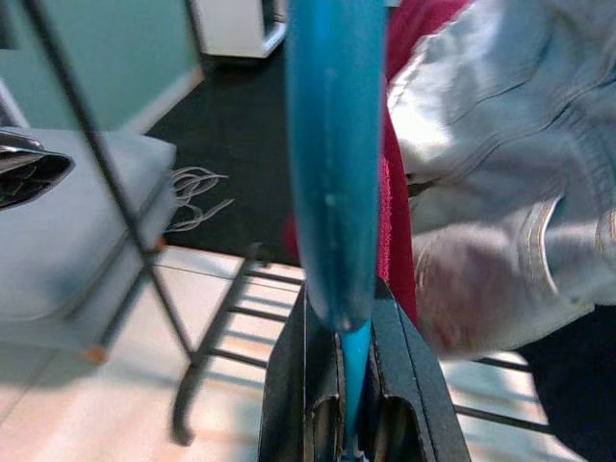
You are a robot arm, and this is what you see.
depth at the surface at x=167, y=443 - 75.8 cm
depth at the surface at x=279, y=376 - 6.9 cm
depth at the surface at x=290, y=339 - 7.4 cm
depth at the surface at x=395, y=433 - 6.8 cm
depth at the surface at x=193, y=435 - 76.4 cm
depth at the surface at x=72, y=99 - 44.5 cm
